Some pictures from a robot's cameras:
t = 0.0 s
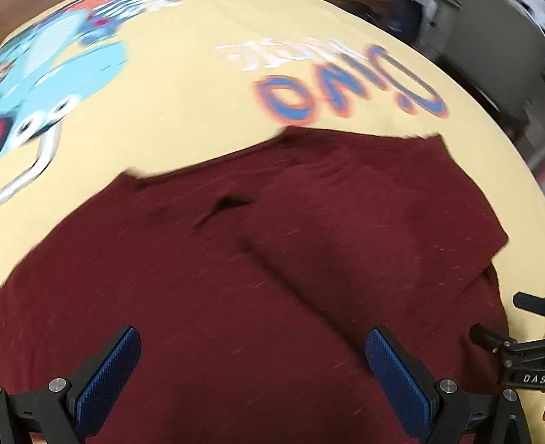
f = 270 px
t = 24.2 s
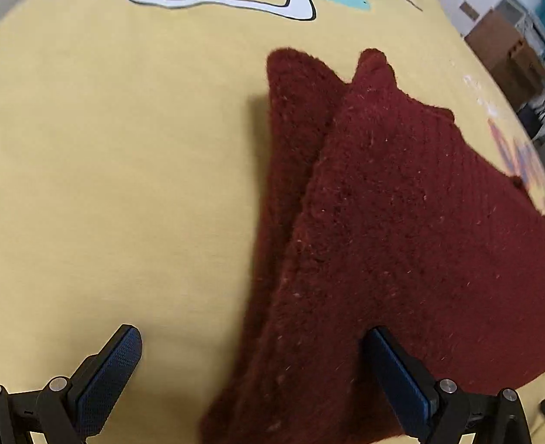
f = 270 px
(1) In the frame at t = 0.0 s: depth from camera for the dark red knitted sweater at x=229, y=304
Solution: 8.1 in
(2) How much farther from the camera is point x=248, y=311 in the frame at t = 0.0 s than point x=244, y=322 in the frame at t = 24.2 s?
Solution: 3.7 in
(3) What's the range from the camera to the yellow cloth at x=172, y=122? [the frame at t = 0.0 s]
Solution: 12.1 in
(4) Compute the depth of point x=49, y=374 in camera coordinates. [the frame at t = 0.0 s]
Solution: 5.9 in
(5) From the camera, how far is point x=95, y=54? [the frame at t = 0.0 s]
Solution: 17.5 in
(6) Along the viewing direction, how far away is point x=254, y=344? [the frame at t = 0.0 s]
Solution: 7.6 in
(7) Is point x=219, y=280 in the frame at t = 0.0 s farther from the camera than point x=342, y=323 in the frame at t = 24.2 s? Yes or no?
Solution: yes
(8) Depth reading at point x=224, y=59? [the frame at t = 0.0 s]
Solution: 15.7 in
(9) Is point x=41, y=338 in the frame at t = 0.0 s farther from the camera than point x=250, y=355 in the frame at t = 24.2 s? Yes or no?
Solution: yes
